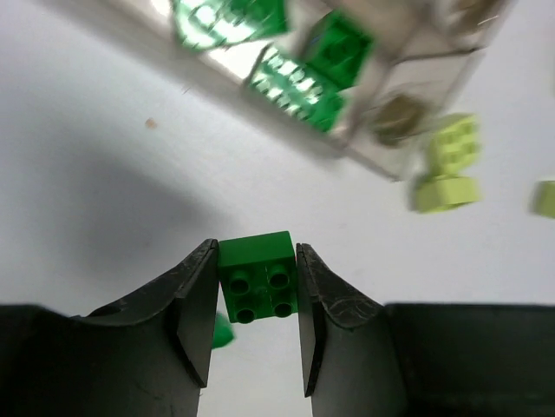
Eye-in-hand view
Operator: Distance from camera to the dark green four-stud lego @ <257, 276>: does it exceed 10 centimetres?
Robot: Yes.
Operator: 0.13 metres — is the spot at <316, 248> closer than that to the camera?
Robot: No.
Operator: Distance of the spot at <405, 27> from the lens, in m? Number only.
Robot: 0.228
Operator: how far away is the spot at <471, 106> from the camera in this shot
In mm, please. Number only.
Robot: 268
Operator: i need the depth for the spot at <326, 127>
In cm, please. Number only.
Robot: 22.3
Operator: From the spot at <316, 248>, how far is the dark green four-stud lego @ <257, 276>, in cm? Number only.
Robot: 14.5
